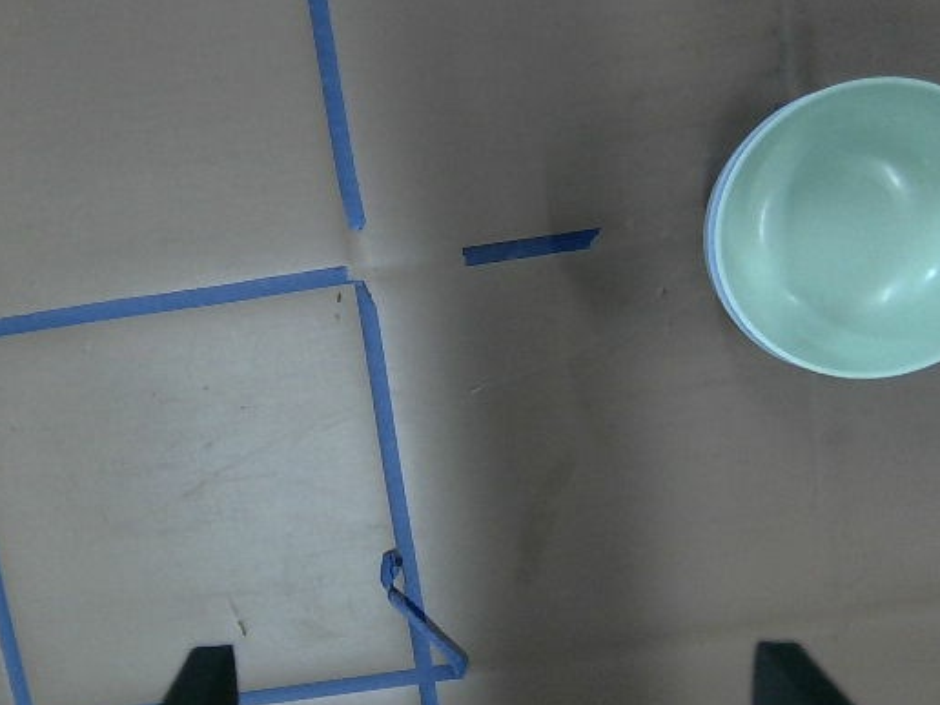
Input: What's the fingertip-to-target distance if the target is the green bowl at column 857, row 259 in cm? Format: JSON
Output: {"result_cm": 36.9}
